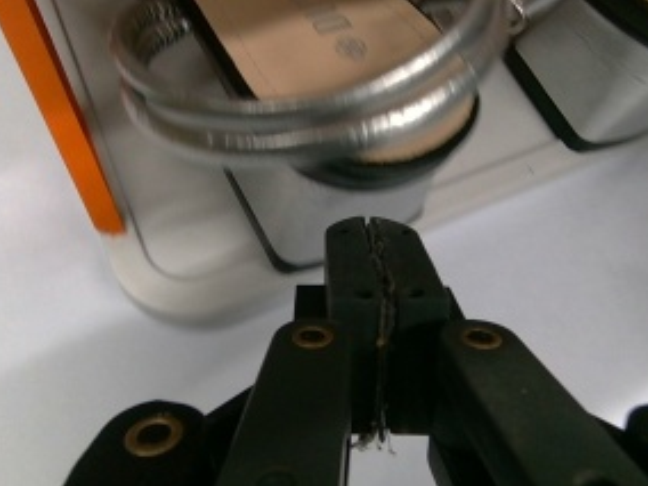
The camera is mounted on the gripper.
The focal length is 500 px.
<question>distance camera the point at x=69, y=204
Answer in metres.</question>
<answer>0.149m.</answer>
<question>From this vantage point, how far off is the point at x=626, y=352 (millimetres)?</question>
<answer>160mm.</answer>
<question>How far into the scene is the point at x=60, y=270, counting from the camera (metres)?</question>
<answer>0.141m.</answer>
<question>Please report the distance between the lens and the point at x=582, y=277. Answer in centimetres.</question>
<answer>16.7cm.</answer>
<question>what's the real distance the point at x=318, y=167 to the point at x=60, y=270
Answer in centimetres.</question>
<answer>8.9cm.</answer>
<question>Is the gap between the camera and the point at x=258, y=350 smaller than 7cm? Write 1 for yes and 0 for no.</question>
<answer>0</answer>
